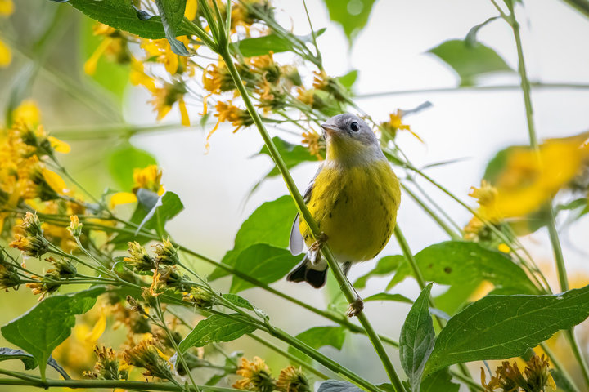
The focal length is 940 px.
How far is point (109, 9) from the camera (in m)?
0.436
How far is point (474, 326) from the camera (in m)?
0.434
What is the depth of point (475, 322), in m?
0.434
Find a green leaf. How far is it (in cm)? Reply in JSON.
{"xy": [467, 267], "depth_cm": 52.4}
